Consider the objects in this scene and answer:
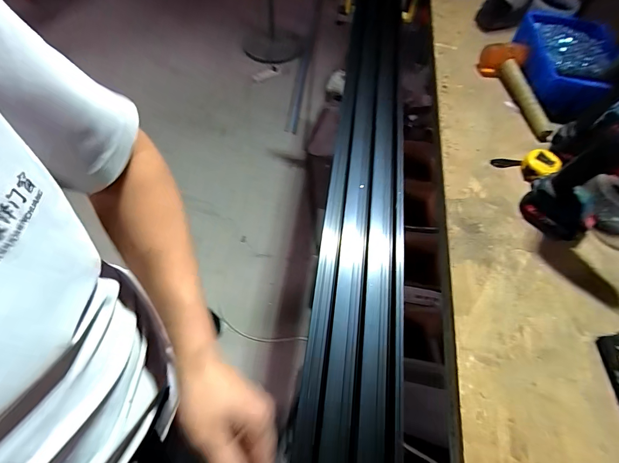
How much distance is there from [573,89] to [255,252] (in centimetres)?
123.6

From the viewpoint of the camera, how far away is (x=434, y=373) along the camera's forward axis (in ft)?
2.756

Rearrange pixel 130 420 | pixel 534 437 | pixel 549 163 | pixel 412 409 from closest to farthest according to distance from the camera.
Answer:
pixel 130 420 → pixel 534 437 → pixel 549 163 → pixel 412 409

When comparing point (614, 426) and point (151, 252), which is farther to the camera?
point (614, 426)

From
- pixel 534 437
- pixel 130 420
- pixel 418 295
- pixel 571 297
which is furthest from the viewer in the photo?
pixel 418 295

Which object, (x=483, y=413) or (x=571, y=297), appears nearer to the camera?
(x=483, y=413)

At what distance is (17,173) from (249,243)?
4.597ft

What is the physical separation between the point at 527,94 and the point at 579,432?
2.237 feet

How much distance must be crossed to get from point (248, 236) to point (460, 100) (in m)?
1.090

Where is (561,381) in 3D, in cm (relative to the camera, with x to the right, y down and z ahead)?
(36.3, 21.7, 48.9)

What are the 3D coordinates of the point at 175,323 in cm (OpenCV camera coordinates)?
(-13.3, 9.1, 33.6)

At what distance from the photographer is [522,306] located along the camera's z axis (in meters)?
0.550

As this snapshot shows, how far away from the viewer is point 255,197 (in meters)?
1.777

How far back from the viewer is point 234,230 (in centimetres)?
163.2

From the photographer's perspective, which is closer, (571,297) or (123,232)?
(123,232)

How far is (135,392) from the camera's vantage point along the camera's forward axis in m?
0.341

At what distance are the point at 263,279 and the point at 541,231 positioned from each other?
3.859 feet

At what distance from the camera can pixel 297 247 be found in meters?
1.612

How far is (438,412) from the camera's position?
2.612ft

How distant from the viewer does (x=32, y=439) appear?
0.763 feet

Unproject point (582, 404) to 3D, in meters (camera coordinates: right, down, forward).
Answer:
(0.383, 0.242, 0.476)

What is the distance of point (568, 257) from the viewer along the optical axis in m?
0.604

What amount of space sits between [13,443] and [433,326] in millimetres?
1039
